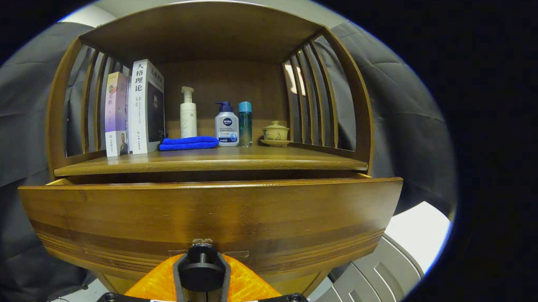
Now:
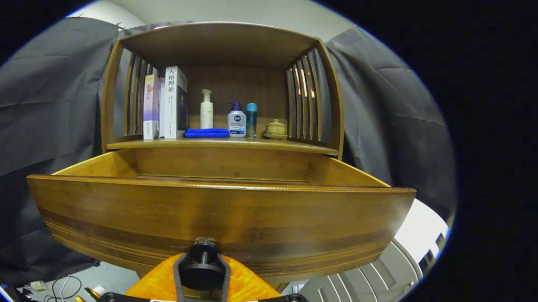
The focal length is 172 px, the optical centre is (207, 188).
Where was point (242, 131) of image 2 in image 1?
[235, 138]
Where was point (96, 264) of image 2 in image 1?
[85, 287]
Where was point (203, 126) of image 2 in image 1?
[184, 134]
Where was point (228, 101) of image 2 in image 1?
[215, 101]
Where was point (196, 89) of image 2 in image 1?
[175, 89]
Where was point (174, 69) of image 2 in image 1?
[143, 63]
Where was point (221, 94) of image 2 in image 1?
[207, 93]
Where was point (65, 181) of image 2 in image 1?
moved
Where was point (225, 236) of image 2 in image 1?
moved
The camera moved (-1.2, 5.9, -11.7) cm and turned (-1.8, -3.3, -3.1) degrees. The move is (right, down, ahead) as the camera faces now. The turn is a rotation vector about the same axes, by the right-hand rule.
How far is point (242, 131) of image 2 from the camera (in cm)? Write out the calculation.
Match in image 1: (235, 138)
Lens distortion: too large to triangulate
Depth: about 51.7 cm
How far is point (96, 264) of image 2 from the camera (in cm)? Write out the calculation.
Match in image 1: (85, 287)
Lens distortion: too large to triangulate
Depth: about 85.3 cm
